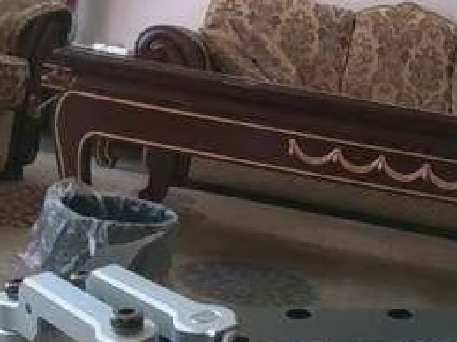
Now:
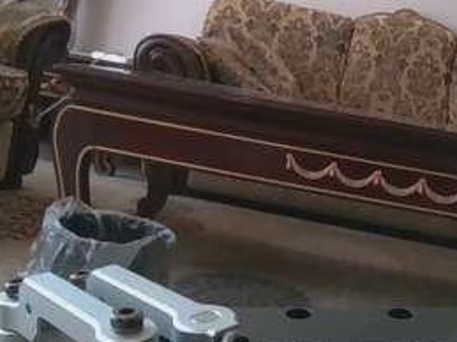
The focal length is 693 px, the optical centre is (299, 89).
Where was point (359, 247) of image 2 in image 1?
[361, 238]
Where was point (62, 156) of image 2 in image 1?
[63, 142]
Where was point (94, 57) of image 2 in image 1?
[95, 48]
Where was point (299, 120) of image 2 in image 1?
[301, 105]
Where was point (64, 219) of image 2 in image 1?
[66, 199]
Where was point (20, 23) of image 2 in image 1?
[21, 12]
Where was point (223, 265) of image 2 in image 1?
[225, 253]
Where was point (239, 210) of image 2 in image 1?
[240, 202]
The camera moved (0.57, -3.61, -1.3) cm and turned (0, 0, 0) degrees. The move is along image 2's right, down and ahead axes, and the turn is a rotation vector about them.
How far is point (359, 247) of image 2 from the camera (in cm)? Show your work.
In image 1: (361, 238)
Lens distortion: small
With the camera's turn undone = (361, 238) rotated by (0, 0, 0) degrees = (361, 238)
Disparity in y = 238 - 247 = -9 px, too small to triangulate
Depth ~ 253.3 cm
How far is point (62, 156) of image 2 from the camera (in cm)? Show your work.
In image 1: (63, 142)
Lens distortion: small
With the camera's turn undone = (63, 142) rotated by (0, 0, 0) degrees = (63, 142)
Disparity in y = 142 - 156 = -14 px
Pixels from centre = 142 - 89 = 53 px
Depth = (focal length * move down - pixels from centre * move ahead) / disparity = (693 * (-3.61) - 53 * (-1.3)) / (-14) = (-2501.73 - (-68.9)) / (-14) = -2432.83 / (-14) = 173.8 cm
